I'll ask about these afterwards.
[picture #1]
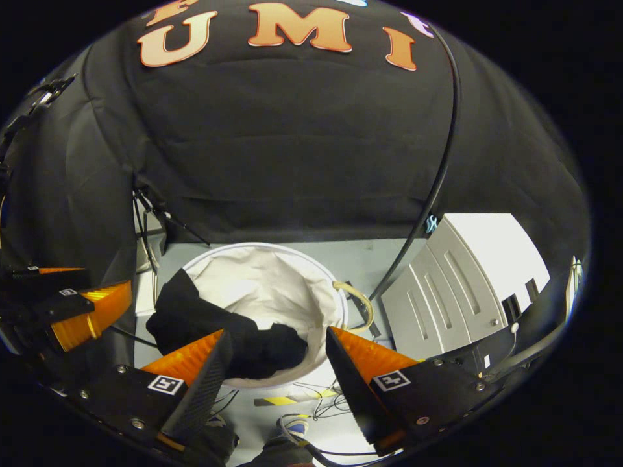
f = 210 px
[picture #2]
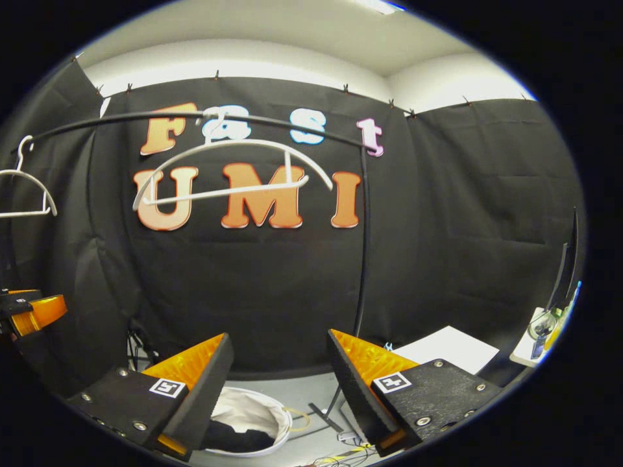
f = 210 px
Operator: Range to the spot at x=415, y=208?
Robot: 1.266 m
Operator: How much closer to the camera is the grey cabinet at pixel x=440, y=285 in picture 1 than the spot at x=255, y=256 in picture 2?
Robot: 0.417 m
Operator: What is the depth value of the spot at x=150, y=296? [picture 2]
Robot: 0.782 m
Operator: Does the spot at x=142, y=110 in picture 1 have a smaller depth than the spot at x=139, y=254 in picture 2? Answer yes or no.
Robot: Yes
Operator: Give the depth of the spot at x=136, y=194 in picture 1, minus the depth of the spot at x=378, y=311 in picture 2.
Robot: -0.528 m
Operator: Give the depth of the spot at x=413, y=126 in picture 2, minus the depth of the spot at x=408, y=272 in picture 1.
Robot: 0.576 m
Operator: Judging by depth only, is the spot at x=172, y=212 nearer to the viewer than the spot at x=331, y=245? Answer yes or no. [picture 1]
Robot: Yes
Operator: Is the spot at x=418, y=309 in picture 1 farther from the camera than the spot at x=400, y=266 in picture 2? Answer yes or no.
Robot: No
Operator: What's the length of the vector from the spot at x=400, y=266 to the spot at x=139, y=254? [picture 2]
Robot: 1.484 m
